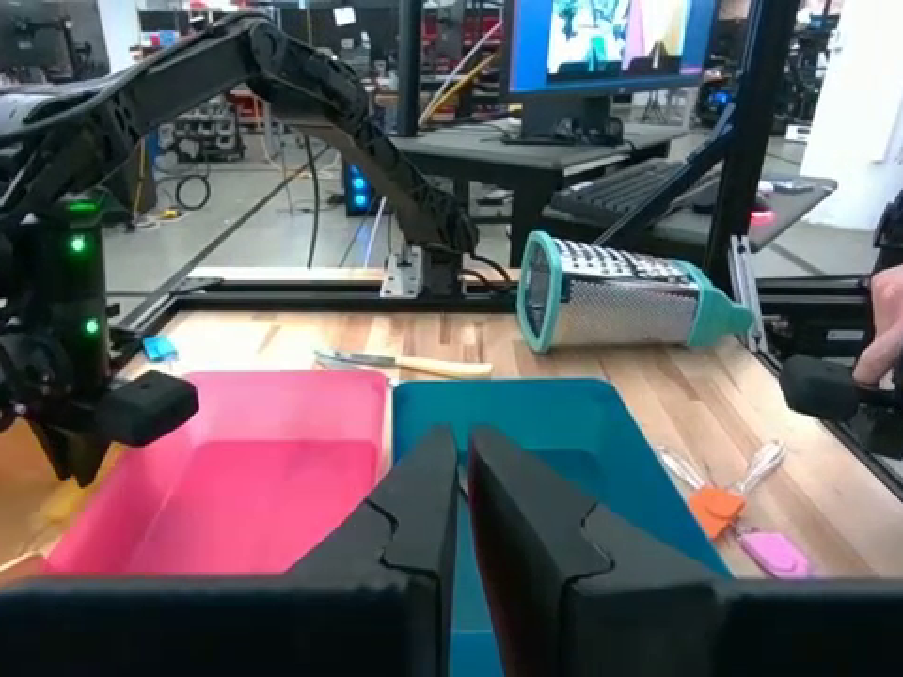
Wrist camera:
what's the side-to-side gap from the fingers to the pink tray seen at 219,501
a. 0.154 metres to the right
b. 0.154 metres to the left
b

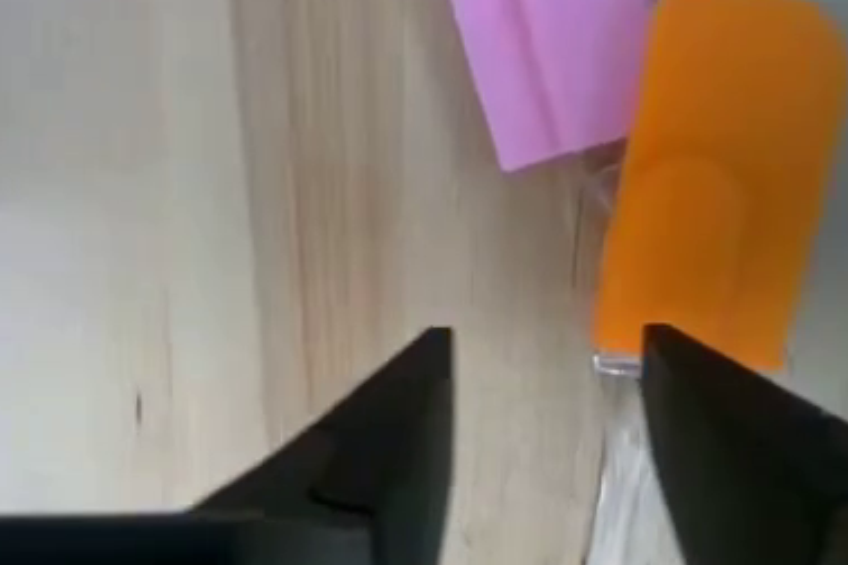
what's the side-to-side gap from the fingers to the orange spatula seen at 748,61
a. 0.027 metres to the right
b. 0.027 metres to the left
a

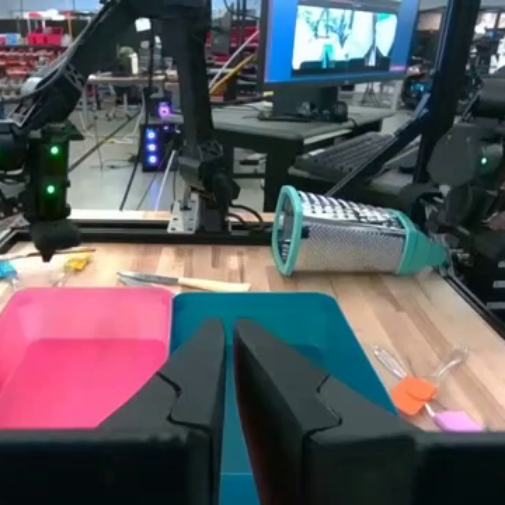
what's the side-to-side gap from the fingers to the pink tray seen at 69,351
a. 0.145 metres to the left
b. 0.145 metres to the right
a

